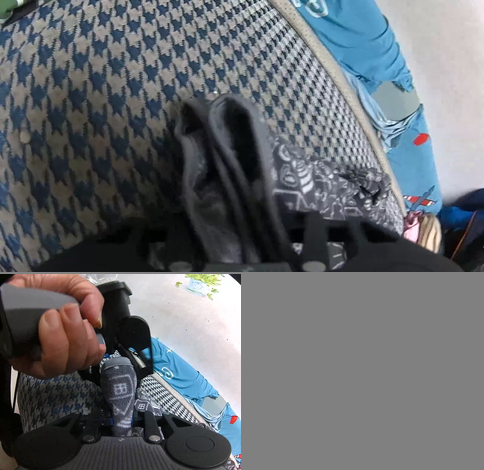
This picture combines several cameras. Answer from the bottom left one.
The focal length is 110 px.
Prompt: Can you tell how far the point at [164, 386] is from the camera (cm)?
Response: Maybe 51.4 cm.

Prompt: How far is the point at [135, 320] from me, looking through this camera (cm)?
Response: It's 11.8 cm away.

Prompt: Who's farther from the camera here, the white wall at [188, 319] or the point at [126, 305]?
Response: the white wall at [188, 319]

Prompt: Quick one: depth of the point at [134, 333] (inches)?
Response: 5.1 in from the camera.

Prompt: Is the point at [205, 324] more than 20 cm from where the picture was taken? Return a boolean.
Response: true

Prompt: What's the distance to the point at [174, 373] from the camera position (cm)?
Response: The depth is 53.3 cm.

